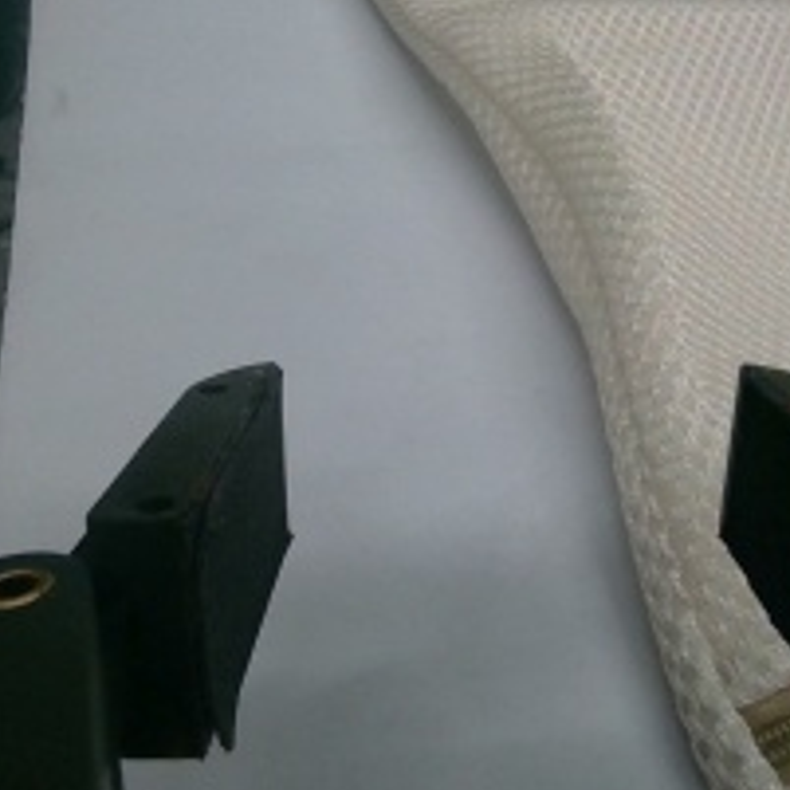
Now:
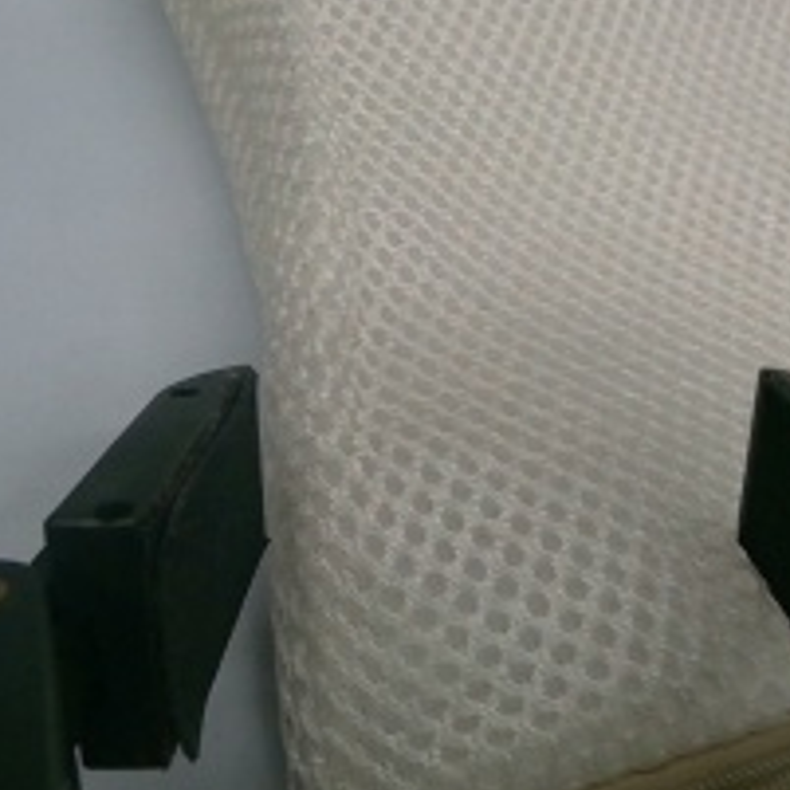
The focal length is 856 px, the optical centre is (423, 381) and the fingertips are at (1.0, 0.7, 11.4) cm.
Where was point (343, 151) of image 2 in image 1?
[637, 208]
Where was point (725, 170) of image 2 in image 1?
out of view
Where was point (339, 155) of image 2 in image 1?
[635, 209]
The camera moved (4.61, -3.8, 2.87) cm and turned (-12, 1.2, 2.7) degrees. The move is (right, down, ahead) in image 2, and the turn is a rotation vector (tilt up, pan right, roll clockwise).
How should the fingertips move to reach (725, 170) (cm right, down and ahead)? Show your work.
Match in image 1: out of view, so can't triangulate
Depth by eye ≈ 16.6 cm
Right of the camera = (x − centre x) × depth / focal length = (725 − 423) × 16.6 / 856 = 5.9 cm
Down from the camera = (y − centre y) × depth / focal length = (170 − 381) × 16.6 / 856 = -4.1 cm
Offset = (right, down, depth) − fingertips = (5.9, -4.1, 16.6) − (1.0, 0.7, 11.4) = (4.9, -4.8, 5.2) cm
Would the fingertips close on that exact spot? no
